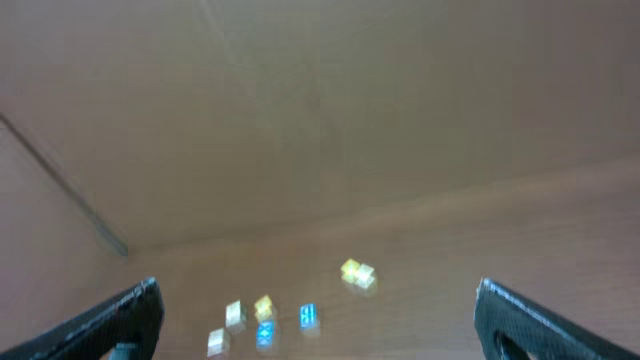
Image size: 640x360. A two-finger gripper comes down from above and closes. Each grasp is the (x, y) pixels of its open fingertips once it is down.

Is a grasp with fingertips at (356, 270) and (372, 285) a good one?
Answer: No

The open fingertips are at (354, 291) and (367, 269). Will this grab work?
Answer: Yes

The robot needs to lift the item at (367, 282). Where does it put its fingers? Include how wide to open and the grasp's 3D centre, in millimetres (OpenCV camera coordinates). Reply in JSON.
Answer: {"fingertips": [[340, 276], [379, 290]], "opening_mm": 90, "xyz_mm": [79, 197, 610]}

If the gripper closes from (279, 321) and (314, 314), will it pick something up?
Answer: No

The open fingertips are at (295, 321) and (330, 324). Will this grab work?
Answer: Yes

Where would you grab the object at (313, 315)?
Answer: [[295, 324], [331, 319]]

